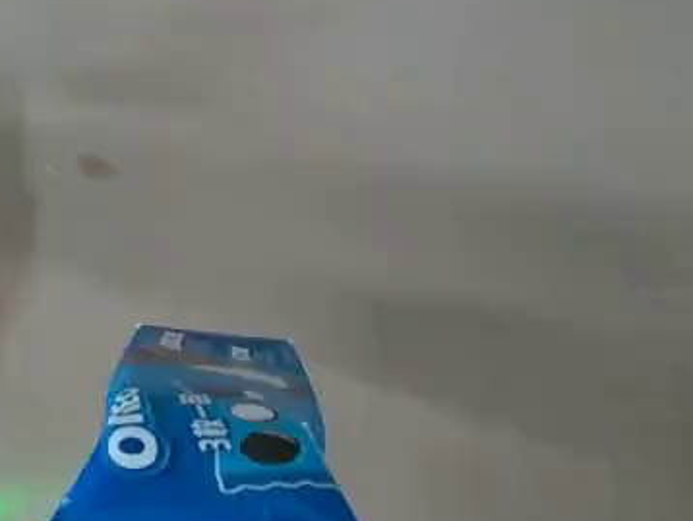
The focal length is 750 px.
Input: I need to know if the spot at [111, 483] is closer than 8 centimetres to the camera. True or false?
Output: False
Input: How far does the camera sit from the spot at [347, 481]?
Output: About 56.4 centimetres
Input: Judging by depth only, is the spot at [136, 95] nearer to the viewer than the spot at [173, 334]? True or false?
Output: False
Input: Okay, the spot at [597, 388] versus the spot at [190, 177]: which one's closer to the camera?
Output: The spot at [597, 388]
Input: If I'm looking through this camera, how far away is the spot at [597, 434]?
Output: About 45.8 centimetres
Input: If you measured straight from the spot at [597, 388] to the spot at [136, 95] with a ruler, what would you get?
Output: About 43.2 centimetres
